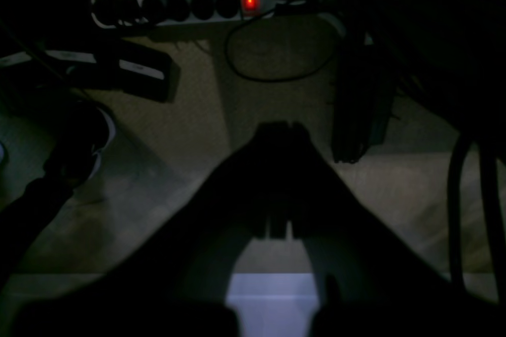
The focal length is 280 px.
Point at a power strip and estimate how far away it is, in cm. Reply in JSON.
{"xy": [183, 7], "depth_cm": 44.2}
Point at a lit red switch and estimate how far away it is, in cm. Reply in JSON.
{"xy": [250, 1], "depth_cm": 43.7}
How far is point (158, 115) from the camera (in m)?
0.684
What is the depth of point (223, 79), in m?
0.612
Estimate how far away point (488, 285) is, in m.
1.160
